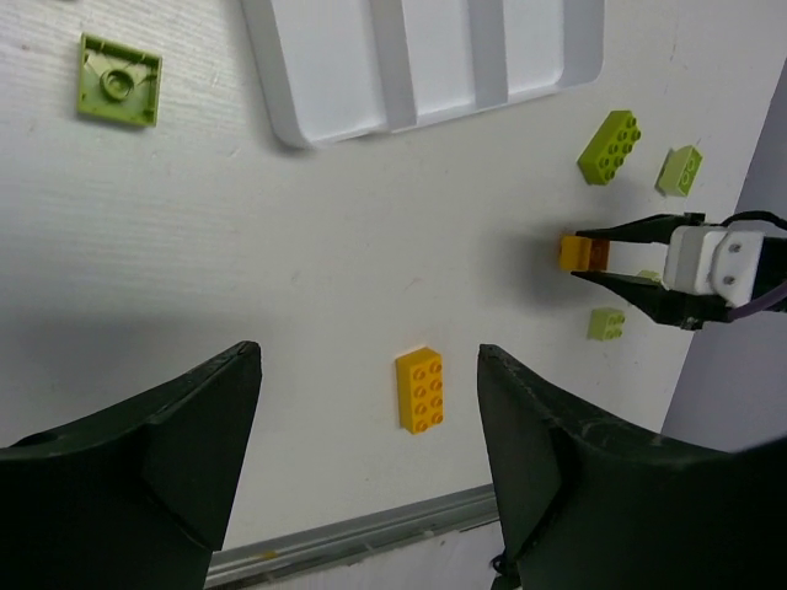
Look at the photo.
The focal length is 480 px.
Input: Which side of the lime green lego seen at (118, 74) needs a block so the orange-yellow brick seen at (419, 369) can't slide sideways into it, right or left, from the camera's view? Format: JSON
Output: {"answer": "right"}
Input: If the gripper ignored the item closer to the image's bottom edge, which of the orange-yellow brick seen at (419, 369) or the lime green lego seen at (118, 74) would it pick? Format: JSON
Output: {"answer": "the lime green lego"}
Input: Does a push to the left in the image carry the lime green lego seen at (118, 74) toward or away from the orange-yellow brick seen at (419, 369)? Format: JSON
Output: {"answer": "away from"}
